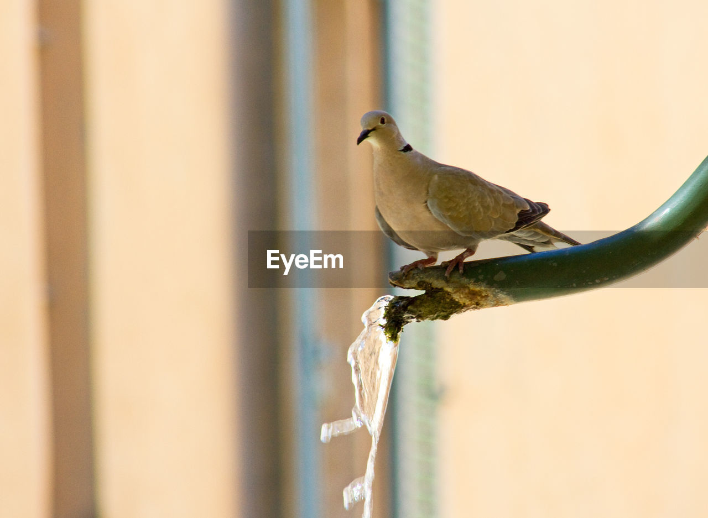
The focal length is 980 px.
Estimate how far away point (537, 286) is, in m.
0.823
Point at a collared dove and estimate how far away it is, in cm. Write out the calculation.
Pixel: (445, 202)
Edges: (356, 142), (577, 244)
Size in the image = √((577 − 356)² + (244 − 142)²) = 243 px
Physical size ≈ 28.0 cm
Depth = focal length × physical size ÷ size in the image = 980 × 28.0 ÷ 243 = 112.9 cm
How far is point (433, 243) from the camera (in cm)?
117.7
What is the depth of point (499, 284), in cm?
83.5
